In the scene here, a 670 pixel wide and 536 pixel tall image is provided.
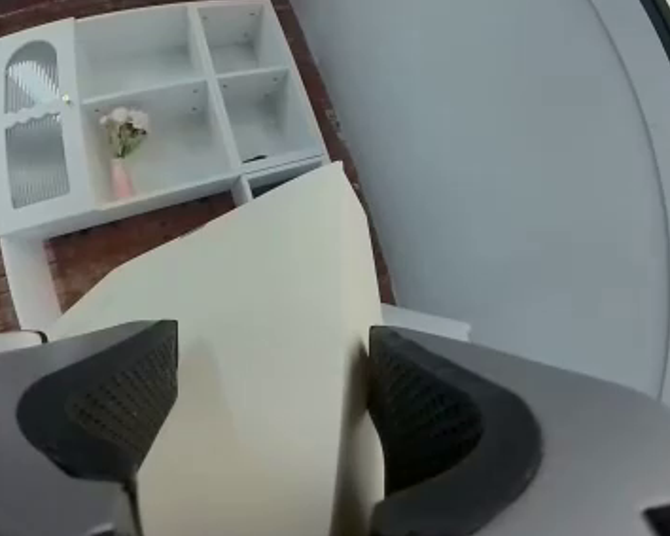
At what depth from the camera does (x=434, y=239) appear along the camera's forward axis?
3.564 feet

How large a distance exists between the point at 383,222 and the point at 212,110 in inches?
34.05

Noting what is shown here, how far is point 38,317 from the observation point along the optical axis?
0.57m

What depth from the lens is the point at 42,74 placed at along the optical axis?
42.4 centimetres

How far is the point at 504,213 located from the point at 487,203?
0.06 meters

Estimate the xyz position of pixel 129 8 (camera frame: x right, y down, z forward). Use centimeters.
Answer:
(-88.2, -111.9, 70.5)

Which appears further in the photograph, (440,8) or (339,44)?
(339,44)

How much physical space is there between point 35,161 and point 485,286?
1465 millimetres

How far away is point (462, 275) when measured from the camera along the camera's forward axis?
1043mm

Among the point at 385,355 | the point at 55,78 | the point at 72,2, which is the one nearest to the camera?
the point at 385,355

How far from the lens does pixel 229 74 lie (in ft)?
2.28

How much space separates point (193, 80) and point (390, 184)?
2.768 feet

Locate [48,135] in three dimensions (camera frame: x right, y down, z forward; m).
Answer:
(-0.802, -0.328, 0.491)

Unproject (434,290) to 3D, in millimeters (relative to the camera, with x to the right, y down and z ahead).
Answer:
(403, 100, 1202)

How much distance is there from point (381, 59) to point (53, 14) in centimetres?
149.2

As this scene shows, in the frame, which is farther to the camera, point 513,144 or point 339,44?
point 339,44

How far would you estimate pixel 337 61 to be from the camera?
105.1 cm

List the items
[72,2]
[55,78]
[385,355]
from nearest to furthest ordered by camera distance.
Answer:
[385,355] < [55,78] < [72,2]

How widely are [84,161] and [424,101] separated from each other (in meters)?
1.05

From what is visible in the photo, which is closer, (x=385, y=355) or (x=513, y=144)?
(x=385, y=355)

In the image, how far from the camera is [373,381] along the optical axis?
100 millimetres

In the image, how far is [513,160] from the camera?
2.323 ft

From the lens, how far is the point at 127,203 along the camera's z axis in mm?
610
